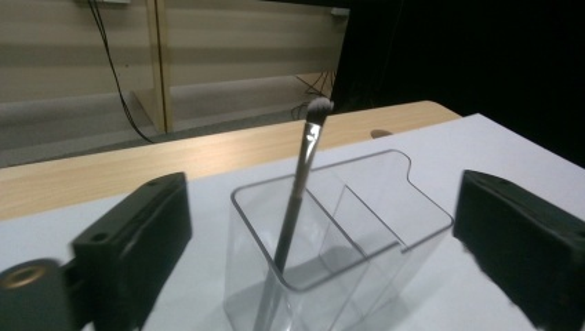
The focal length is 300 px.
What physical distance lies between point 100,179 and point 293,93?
182.9 centimetres

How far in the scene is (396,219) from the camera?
21.4 cm

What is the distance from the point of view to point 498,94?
3.277 ft

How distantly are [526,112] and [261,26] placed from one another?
1146 millimetres

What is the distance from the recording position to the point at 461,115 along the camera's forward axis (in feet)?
3.714

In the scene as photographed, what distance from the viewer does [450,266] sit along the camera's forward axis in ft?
0.871

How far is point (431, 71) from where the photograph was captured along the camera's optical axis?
3.981 ft

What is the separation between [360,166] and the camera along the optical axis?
7.68 inches

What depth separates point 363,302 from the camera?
17.5cm

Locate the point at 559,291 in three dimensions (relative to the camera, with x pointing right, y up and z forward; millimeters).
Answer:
(54, -26, 60)

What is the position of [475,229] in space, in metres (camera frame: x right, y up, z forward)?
(0.052, -0.018, 0.085)

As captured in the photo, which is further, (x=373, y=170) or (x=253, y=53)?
(x=253, y=53)

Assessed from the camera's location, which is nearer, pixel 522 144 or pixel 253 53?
pixel 522 144

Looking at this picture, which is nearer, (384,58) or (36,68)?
(36,68)

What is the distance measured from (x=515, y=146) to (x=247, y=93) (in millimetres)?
1544

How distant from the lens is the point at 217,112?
168.9 cm

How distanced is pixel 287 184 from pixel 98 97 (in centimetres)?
158.5
